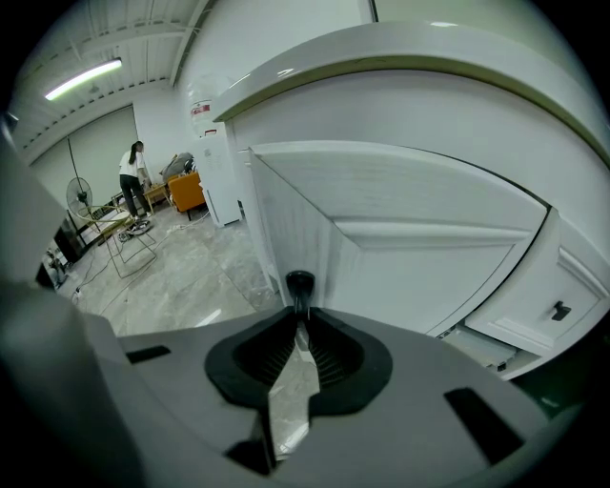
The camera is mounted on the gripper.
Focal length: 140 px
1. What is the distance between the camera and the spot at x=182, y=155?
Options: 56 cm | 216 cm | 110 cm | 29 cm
216 cm
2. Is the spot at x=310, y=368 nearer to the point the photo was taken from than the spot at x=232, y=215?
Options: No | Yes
Yes
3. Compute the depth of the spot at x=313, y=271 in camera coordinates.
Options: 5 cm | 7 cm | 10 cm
10 cm
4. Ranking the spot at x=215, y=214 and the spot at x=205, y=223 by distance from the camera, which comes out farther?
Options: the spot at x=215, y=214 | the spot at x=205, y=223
the spot at x=205, y=223
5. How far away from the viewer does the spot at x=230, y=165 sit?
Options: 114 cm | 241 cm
114 cm
